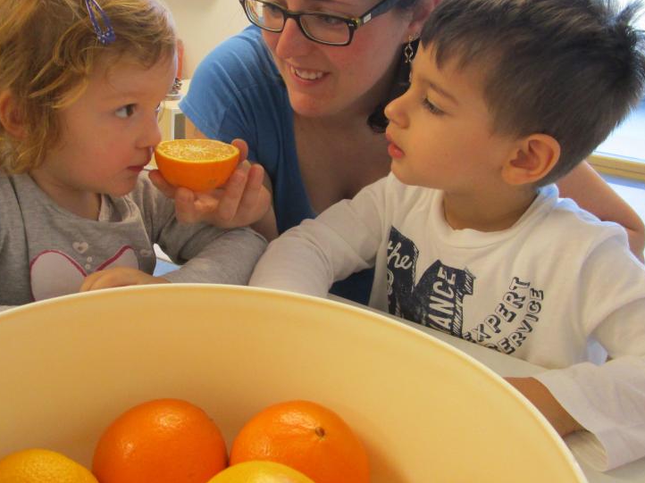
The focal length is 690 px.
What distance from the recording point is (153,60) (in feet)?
3.03

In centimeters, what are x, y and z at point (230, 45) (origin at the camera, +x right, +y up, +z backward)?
(-18, 39, -135)

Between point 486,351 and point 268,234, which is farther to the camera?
point 268,234

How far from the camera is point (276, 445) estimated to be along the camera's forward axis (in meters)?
0.48

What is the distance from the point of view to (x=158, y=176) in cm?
102

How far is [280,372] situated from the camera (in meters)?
0.55

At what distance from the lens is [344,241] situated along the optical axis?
108 centimetres

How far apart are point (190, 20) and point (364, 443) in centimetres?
444

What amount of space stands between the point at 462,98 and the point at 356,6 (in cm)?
25

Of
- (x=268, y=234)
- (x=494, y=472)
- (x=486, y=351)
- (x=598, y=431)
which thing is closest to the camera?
(x=494, y=472)

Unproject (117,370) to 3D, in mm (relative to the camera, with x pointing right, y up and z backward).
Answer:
(-160, -101, -530)

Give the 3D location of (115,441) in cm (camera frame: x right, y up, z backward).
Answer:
(-15, -14, -49)

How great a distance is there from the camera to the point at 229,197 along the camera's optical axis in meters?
1.04

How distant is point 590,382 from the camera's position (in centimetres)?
73

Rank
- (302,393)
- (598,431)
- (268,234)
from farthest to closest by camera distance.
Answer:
(268,234) > (598,431) > (302,393)

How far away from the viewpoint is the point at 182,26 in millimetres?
4594

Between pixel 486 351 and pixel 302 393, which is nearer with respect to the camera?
pixel 302 393

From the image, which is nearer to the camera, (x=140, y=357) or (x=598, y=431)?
(x=140, y=357)

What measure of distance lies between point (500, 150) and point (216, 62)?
1.98ft

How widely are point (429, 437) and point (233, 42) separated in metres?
1.04

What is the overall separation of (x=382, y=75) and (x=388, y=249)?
336mm

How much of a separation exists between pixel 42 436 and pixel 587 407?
50 centimetres

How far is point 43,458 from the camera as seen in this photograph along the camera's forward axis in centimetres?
45
